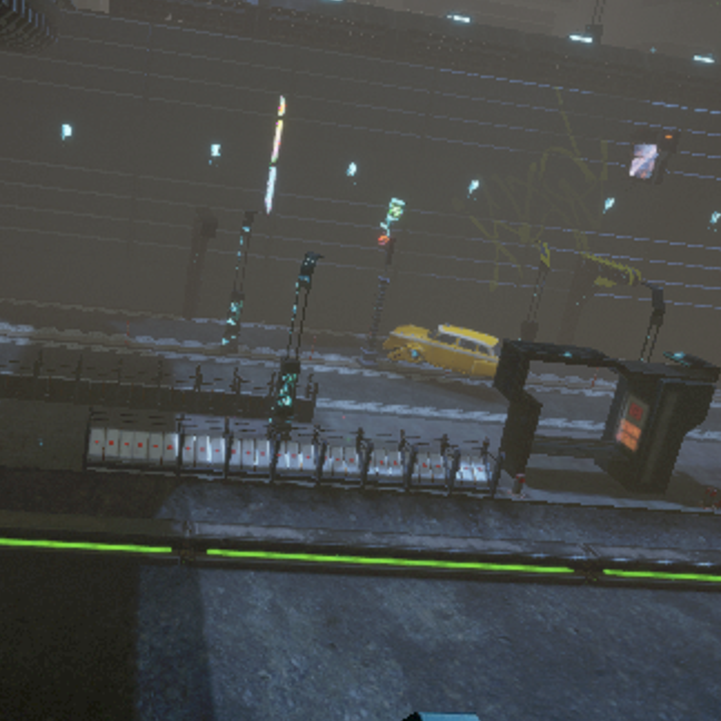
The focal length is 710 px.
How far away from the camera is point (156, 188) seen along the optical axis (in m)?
28.6

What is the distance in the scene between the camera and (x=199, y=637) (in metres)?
14.0

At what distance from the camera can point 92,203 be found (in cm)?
2798

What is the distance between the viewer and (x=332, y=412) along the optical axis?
23.6 m

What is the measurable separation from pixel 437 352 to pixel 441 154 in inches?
373

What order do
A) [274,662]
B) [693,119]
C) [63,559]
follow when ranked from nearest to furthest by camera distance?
[274,662], [63,559], [693,119]

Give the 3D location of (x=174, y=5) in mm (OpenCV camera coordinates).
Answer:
(-7536, -14455, 27098)

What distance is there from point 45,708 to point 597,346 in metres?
31.5

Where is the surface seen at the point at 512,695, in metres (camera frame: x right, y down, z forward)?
(2.72, 6.32, 14.87)

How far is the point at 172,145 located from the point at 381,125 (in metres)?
8.97

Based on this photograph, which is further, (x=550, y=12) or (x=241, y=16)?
(x=550, y=12)

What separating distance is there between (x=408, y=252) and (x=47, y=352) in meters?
16.7

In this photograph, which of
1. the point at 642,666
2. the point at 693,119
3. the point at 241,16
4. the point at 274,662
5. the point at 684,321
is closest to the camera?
the point at 274,662

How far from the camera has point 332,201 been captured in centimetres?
3099

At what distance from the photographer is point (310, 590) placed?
16317mm

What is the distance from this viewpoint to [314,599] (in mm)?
16068

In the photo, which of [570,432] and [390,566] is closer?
[390,566]

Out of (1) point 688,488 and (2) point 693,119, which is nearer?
(1) point 688,488

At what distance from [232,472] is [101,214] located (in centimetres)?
1581

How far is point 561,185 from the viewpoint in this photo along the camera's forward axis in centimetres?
3407

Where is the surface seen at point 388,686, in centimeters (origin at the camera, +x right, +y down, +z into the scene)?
(38, 607, 1419)

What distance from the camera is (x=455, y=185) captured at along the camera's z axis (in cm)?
3260

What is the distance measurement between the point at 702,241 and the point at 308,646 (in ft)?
99.7
